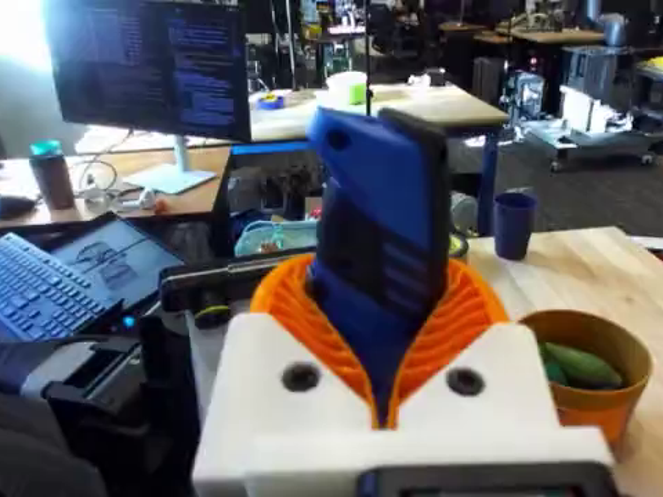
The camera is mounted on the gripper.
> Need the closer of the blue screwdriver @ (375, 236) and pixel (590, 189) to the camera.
the blue screwdriver @ (375, 236)
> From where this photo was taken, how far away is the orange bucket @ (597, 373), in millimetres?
roughly 522 millimetres
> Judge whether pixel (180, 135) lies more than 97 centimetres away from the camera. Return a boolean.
true
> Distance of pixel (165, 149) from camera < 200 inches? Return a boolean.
true
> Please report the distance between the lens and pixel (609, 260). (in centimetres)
roughly 85.6 centimetres
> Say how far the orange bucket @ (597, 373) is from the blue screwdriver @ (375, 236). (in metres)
roughly 0.468 metres
